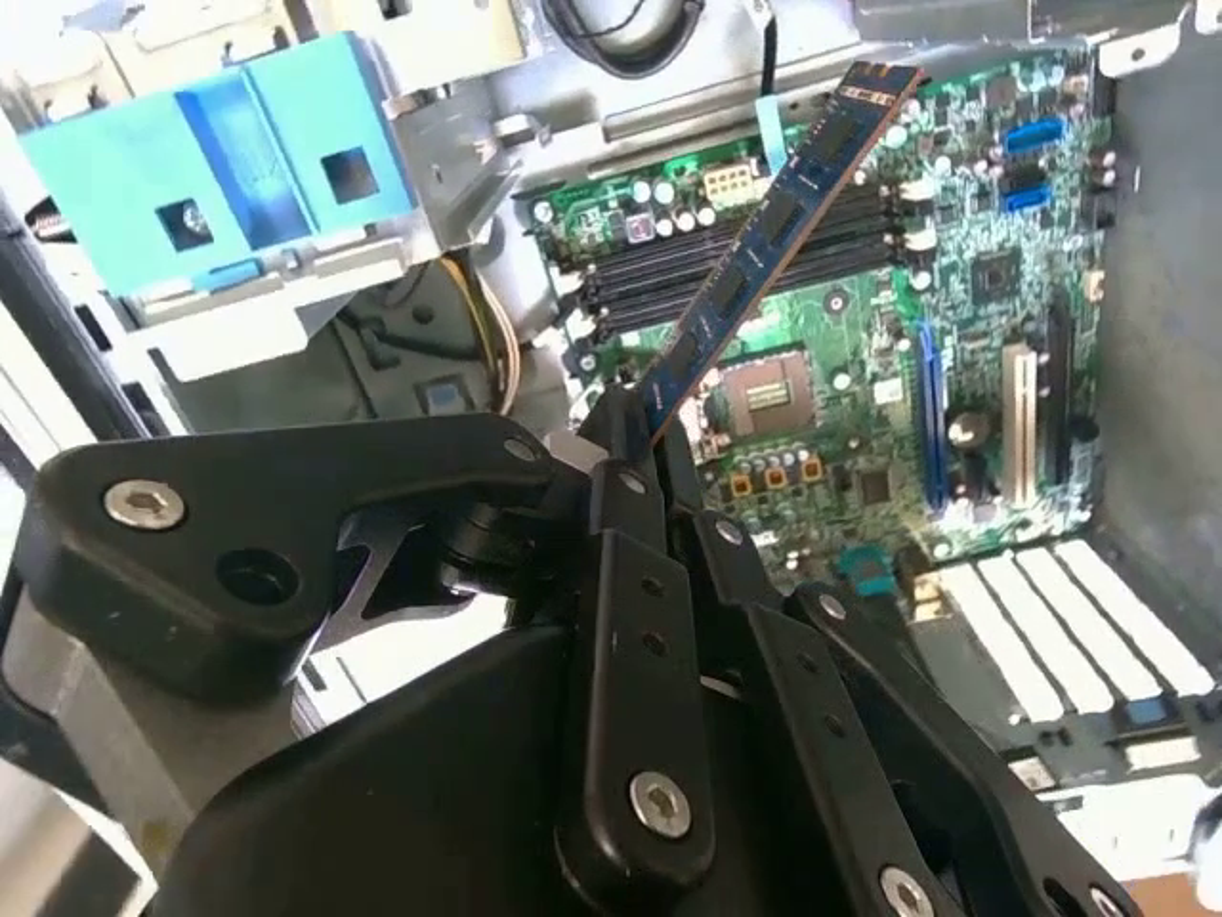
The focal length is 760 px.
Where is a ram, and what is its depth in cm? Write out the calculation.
Pixel: (776, 239)
Opposite edges: (646, 411), (891, 65)
Span in pixels = √((891 − 646)² + (411 − 65)²) = 424 px
Real span ≈ 7.7 cm
Depth = focal length × real span / span in pixels = 760 × 7.7 / 424 = 13.8 cm
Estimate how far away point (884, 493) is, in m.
0.398
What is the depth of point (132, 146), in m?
0.172
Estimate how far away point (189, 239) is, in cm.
18.5
